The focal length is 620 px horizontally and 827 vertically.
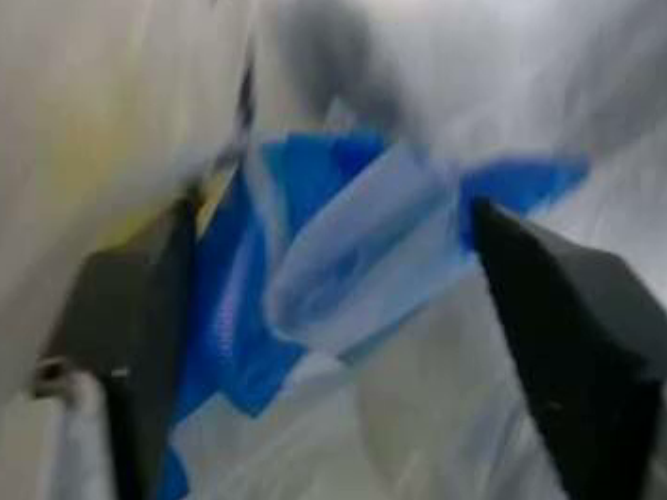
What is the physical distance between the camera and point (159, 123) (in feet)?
0.827

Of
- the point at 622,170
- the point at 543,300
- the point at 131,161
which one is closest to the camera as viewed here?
the point at 543,300

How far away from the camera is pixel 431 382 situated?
0.235 meters

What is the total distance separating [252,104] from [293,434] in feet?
0.325

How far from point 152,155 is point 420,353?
0.411 feet

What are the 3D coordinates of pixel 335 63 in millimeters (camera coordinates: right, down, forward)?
(0, -52, 229)

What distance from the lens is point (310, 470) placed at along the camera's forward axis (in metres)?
0.243

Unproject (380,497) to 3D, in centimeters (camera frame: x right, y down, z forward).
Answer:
(1.7, 6.7, 22.5)

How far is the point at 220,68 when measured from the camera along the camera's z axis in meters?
0.242

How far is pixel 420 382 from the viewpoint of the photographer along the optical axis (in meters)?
0.236

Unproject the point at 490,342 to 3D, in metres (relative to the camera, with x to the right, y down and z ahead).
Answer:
(0.056, 0.025, 0.227)

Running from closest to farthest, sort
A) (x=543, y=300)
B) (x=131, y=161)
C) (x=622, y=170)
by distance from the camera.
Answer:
1. (x=543, y=300)
2. (x=622, y=170)
3. (x=131, y=161)

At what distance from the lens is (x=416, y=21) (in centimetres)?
22.4

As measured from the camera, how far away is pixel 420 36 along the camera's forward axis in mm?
224

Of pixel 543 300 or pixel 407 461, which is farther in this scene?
pixel 407 461

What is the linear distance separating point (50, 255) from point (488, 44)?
0.655 feet

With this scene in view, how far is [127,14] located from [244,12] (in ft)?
0.184

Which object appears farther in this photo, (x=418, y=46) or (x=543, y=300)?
(x=418, y=46)

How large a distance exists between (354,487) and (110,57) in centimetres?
16.9

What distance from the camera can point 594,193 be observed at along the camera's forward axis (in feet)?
0.713

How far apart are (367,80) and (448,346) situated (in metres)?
0.079

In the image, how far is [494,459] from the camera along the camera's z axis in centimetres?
19.0

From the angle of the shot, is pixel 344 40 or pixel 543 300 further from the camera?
pixel 344 40
